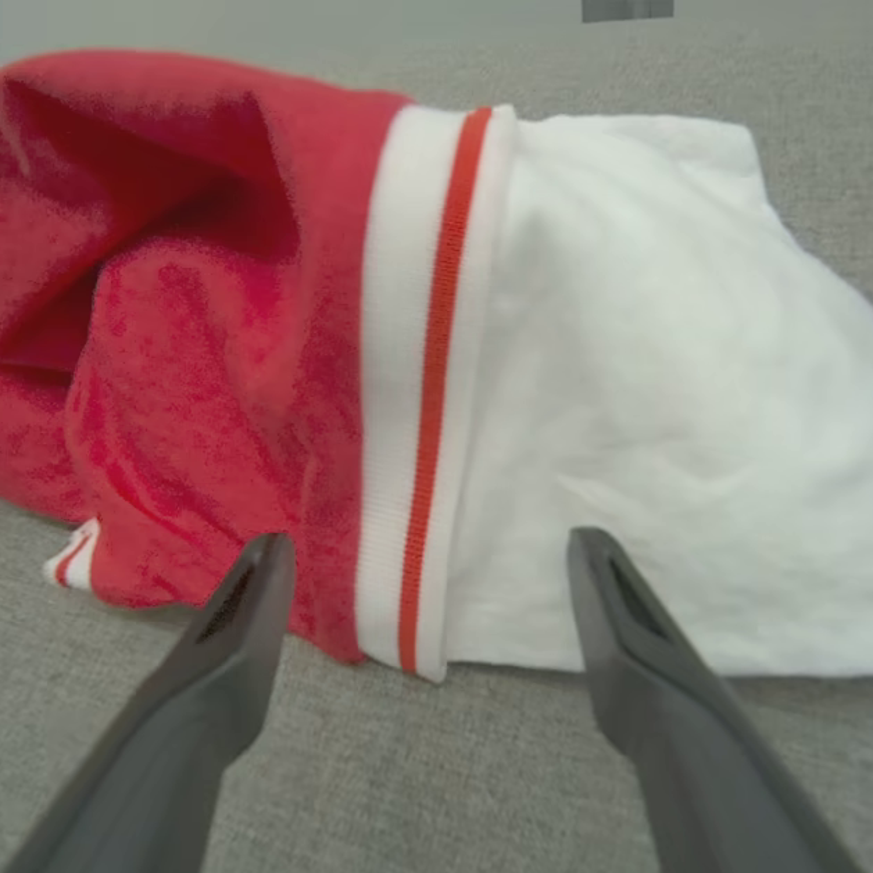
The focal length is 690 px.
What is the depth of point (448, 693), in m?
0.13
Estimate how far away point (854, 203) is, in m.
0.18
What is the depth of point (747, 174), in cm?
14.1
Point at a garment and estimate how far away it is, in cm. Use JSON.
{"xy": [219, 303], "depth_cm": 12.7}
